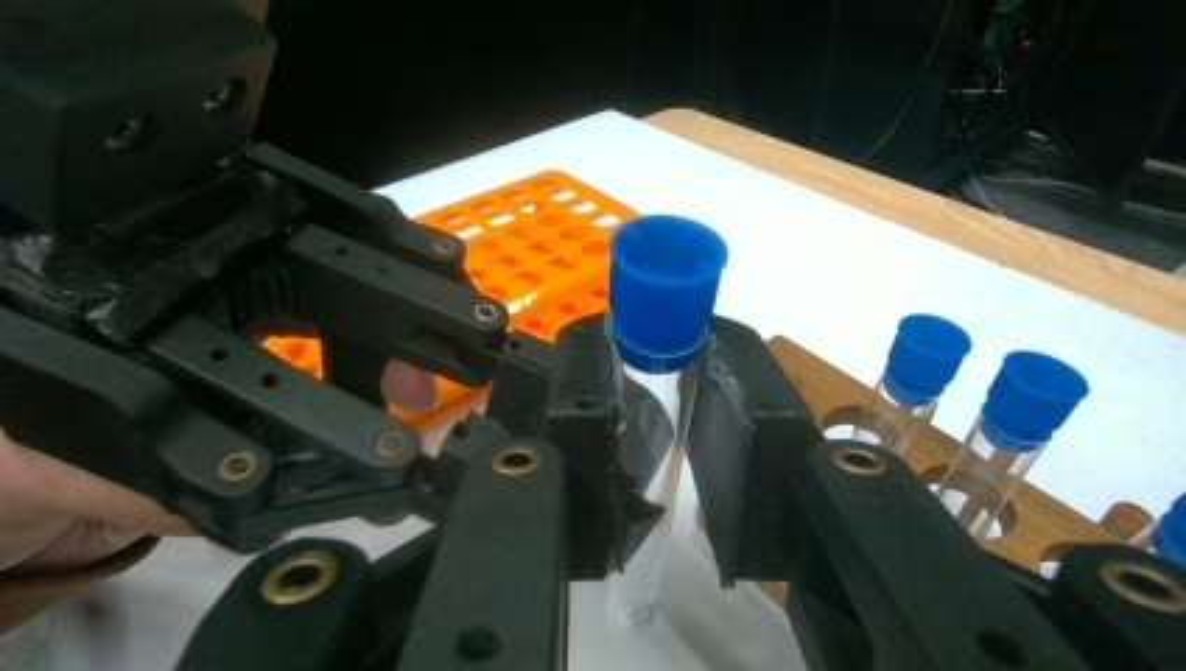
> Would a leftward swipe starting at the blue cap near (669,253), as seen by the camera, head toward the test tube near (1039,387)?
No.
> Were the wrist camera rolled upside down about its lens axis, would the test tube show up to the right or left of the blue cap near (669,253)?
Left.
